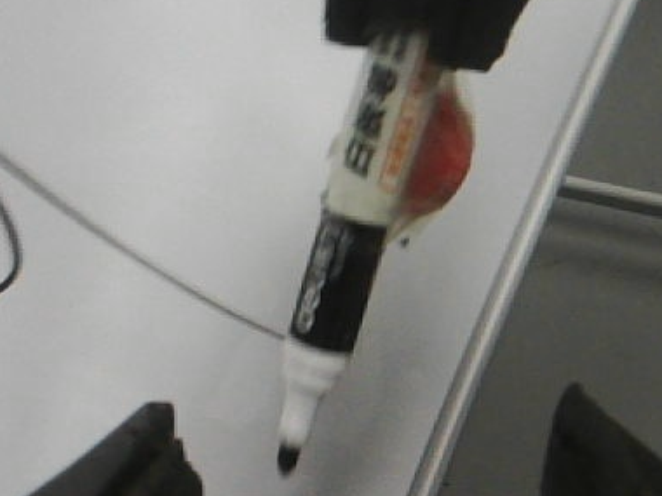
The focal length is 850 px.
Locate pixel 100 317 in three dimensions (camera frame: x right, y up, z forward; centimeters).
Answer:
(-8.8, -2.7, 33.2)

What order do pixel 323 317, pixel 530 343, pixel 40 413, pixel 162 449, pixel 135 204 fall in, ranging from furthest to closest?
pixel 530 343
pixel 135 204
pixel 40 413
pixel 323 317
pixel 162 449

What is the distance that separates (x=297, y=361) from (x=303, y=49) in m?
0.24

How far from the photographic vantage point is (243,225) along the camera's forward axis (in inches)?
14.57

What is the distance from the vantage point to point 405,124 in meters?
0.17

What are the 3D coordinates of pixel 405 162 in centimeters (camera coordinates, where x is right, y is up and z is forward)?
(1.5, 1.7, 17.0)

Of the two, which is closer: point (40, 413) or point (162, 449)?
point (162, 449)

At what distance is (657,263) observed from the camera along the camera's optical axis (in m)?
1.28

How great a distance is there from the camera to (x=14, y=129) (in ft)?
1.05

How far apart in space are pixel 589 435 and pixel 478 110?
1.213 ft

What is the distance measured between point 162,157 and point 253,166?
4.1cm

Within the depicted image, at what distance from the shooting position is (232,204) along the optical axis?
368 mm

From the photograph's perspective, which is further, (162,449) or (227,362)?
(227,362)

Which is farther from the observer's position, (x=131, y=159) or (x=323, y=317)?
(x=131, y=159)

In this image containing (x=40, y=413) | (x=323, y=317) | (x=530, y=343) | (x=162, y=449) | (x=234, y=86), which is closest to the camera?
(x=162, y=449)

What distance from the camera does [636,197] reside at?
1.29m

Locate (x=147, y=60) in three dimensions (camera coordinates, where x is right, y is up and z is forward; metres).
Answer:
(-0.073, 0.075, 0.349)

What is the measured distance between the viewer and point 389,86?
0.16 metres

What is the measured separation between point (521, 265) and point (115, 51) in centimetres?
24.7

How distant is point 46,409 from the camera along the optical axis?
1.043 feet

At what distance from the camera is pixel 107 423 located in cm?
33.1

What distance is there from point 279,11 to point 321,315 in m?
0.24

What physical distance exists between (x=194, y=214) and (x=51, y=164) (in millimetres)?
59
